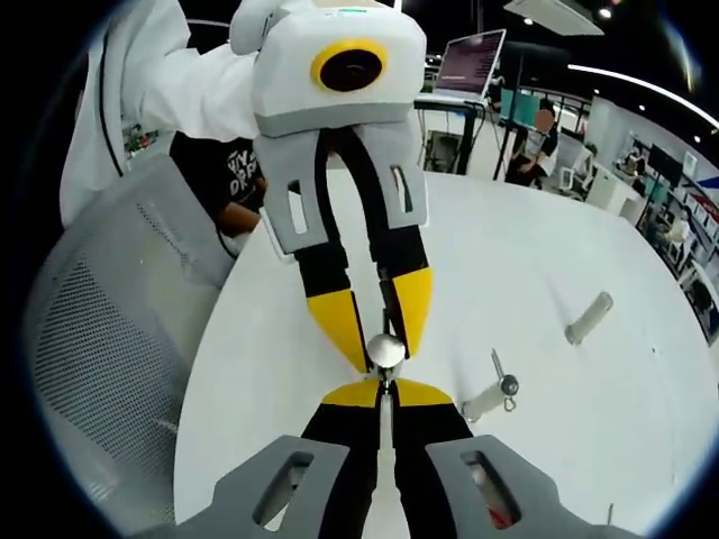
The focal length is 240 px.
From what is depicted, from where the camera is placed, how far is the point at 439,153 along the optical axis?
2194mm

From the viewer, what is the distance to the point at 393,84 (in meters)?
0.076

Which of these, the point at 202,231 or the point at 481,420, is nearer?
the point at 481,420

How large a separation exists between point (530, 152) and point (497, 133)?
0.531m

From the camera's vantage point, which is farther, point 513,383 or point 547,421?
point 547,421

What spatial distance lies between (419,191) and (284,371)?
0.159 m

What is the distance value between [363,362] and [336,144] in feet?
0.385

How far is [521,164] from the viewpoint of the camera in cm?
177.3

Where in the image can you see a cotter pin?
(384, 384)

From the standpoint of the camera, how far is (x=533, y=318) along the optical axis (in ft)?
0.683

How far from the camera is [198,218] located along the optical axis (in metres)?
0.216

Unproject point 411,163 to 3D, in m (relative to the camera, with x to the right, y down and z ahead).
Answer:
(0.019, -0.059, 0.114)

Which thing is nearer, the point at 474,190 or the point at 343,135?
the point at 343,135

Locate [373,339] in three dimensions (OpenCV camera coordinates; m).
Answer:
(0.000, 0.033, 0.118)

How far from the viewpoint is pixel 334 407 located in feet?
0.259

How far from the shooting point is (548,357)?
174 millimetres

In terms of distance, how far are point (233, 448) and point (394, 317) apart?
0.153 metres

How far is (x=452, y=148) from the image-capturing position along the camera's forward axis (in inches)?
83.43
